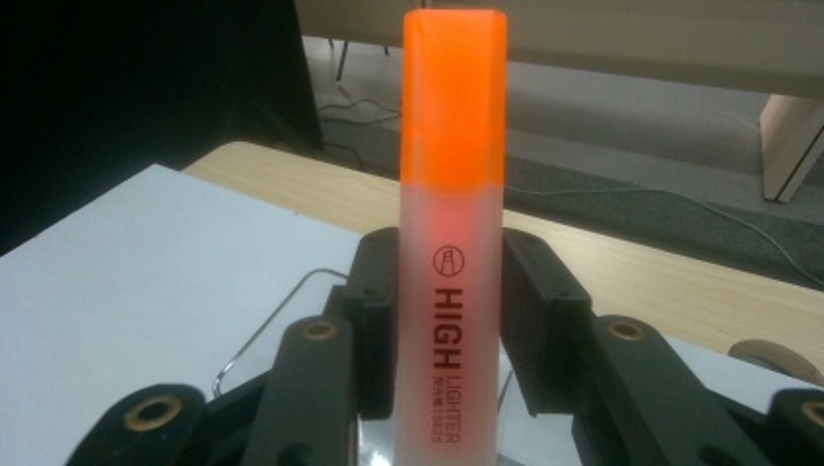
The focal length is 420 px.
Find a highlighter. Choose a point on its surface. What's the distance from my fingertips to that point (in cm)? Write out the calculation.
Where the fingertips would meet: at (444, 257), depth ≈ 11.2 cm
Highlighter: at (453, 37), depth ≈ 8.0 cm
Ahead = object depth - fingertip depth = 8.0 - 11.2 = -3.2 cm
Right of the fingertips ≈ -0.1 cm
Down from the fingertips ≈ -4.4 cm
Straight-line distance = √(ahead² + right² + down²) = √((-3.2)² + (-0.1)² + (-4.4)²) = 5.4 cm
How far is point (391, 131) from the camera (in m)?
1.850
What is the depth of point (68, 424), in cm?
23.7
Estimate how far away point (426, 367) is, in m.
0.084
